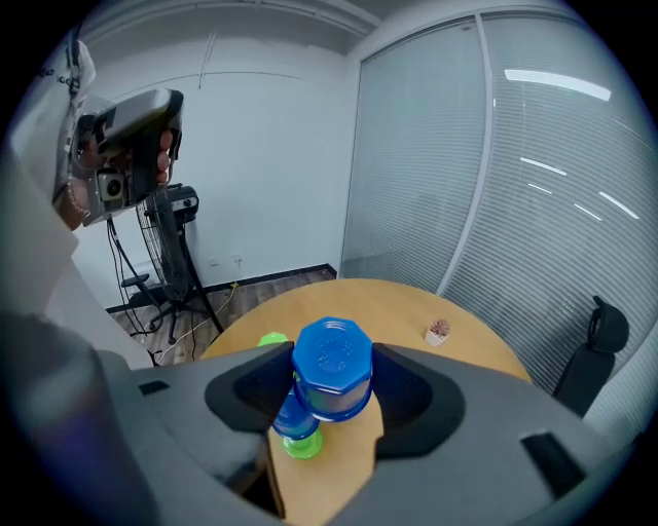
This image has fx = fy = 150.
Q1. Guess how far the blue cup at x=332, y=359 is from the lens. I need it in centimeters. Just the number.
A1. 9.3

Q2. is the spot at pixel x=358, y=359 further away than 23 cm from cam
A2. No.

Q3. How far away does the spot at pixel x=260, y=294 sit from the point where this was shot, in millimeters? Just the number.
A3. 1586

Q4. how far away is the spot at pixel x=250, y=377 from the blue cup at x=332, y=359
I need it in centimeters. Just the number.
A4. 5.2

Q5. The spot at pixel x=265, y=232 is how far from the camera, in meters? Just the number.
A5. 1.493

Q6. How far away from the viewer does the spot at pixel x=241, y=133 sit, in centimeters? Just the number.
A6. 95.3

